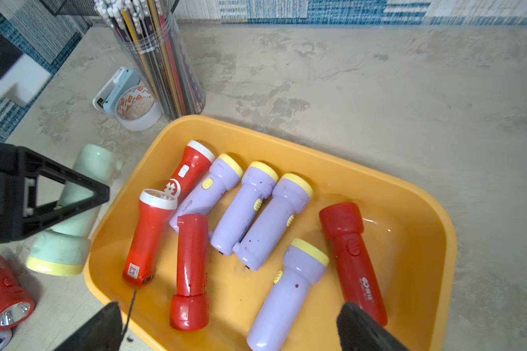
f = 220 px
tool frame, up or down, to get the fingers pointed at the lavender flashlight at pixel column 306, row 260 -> Down.
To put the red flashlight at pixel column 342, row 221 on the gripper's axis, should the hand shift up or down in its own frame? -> Down.
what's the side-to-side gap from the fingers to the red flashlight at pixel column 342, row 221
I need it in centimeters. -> 12.9 cm right.
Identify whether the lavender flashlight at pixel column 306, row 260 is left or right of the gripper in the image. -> Right.
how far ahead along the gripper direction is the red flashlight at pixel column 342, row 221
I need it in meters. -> 0.160 m.
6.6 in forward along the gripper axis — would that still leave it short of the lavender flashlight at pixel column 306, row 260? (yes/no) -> No.
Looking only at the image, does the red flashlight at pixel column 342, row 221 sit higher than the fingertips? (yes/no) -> Yes.
